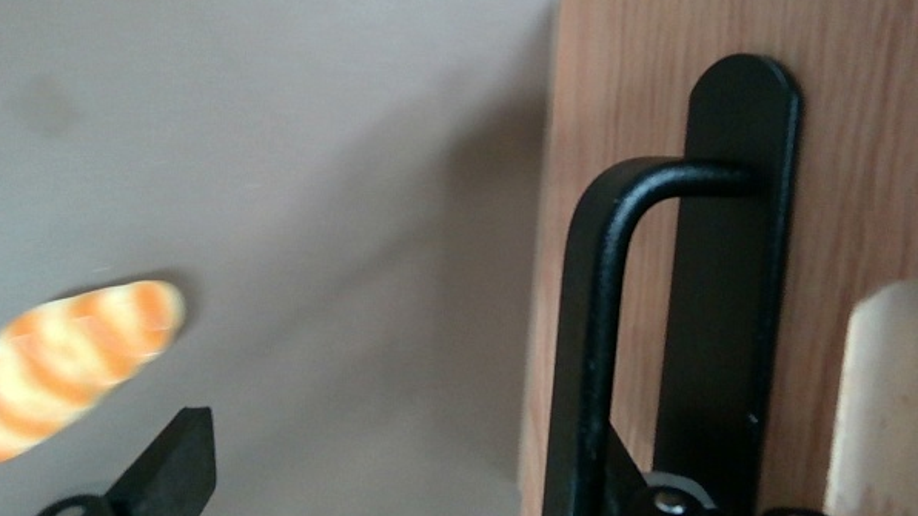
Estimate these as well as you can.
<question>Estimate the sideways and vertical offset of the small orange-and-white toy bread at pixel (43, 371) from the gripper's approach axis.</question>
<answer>left by 18.2 cm, down by 5.9 cm</answer>
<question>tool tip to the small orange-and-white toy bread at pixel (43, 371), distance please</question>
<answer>23.0 cm</answer>
